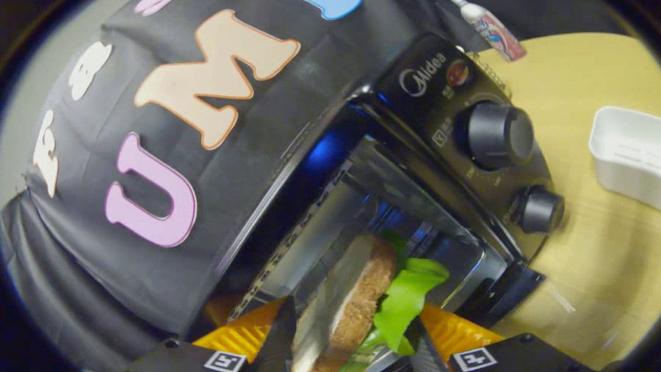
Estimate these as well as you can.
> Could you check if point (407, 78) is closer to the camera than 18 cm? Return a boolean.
True
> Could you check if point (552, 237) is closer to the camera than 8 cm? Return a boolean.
False
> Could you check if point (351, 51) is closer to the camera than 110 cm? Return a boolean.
True
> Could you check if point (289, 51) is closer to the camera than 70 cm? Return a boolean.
True
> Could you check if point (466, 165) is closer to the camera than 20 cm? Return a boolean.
True
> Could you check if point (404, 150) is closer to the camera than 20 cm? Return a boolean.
True
